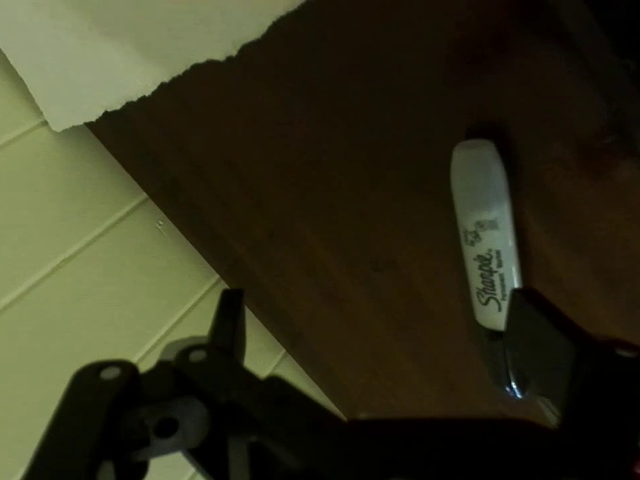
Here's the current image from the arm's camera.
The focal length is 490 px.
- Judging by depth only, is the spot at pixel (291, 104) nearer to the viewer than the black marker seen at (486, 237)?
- No.
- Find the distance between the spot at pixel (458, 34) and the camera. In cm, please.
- About 16.5 cm.
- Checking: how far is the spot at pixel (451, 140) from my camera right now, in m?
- About 0.190 m.
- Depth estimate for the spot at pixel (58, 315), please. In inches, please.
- About 11.5 in.
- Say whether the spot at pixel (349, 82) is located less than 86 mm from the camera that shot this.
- No.
